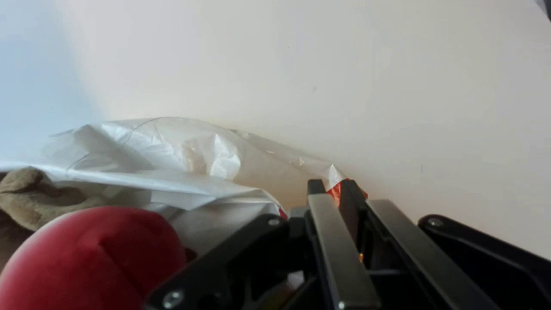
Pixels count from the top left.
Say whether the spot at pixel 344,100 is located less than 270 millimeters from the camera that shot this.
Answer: No
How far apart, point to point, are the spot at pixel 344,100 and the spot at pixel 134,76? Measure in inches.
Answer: Roughly 8.5 inches
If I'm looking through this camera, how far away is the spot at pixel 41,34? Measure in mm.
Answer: Roughly 265 millimeters
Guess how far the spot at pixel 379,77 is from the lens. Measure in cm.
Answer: Roughly 37.6 centimeters
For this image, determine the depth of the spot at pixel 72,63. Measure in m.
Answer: Roughly 0.269 meters
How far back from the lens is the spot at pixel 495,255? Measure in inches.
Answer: Roughly 4.0 inches
